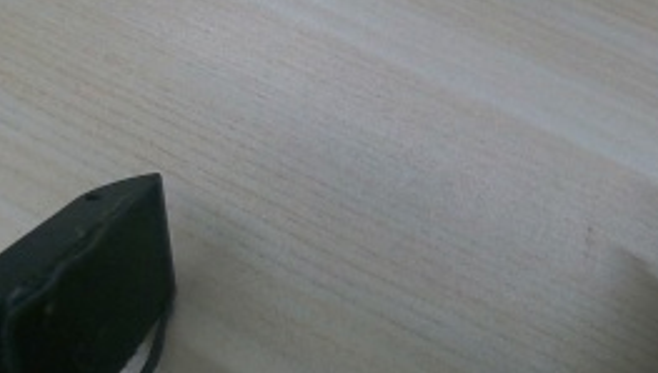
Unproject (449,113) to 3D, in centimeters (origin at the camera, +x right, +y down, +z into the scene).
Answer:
(2.6, -1.6, 11.6)

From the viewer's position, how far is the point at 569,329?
0.098 meters

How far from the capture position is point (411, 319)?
0.329 feet

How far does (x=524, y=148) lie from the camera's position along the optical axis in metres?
0.112

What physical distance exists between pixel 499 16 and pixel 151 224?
0.092 m

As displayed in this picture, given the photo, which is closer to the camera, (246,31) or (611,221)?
(611,221)

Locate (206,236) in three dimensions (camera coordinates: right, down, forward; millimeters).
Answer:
(-23, 10, 109)

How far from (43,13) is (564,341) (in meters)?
0.134

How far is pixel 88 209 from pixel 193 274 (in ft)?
0.114

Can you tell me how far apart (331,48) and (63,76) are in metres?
0.059

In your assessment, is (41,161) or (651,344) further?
(41,161)

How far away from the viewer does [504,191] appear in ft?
0.356

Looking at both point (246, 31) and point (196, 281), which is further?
point (246, 31)

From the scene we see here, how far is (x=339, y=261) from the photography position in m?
0.105

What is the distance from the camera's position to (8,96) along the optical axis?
12.3 centimetres

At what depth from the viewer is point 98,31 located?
12.9 centimetres

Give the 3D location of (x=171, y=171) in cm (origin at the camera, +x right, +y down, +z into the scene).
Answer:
(-3.2, -0.3, 11.4)

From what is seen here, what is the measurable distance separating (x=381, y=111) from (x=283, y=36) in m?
0.030

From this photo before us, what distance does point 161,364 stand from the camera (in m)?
0.100

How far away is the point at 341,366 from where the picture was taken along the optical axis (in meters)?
0.098

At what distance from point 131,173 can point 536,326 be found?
0.277 ft
